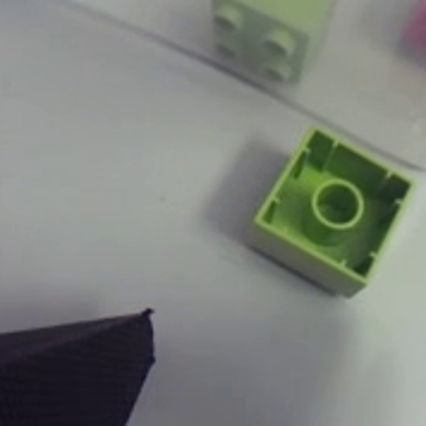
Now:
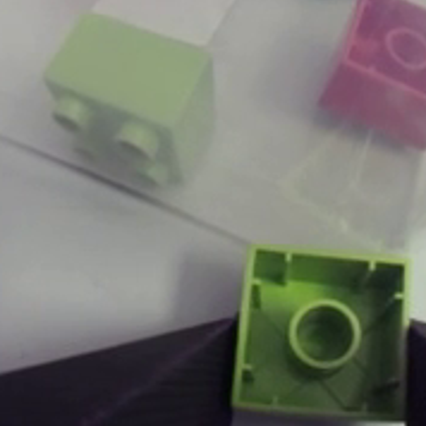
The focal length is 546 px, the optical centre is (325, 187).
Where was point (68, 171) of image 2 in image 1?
[204, 65]
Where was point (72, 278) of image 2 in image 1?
[206, 145]
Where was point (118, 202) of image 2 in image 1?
[245, 92]
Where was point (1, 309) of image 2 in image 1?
[144, 164]
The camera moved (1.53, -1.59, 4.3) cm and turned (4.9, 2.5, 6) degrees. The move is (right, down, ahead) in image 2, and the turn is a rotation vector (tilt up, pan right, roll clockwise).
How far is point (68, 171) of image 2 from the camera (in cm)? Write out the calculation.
Match in image 1: (204, 65)
Lens distortion: too large to triangulate
Estimated depth ≈ 12.6 cm
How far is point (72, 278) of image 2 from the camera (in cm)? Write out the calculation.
Match in image 1: (206, 145)
Lens distortion: too large to triangulate
Estimated depth ≈ 11.4 cm
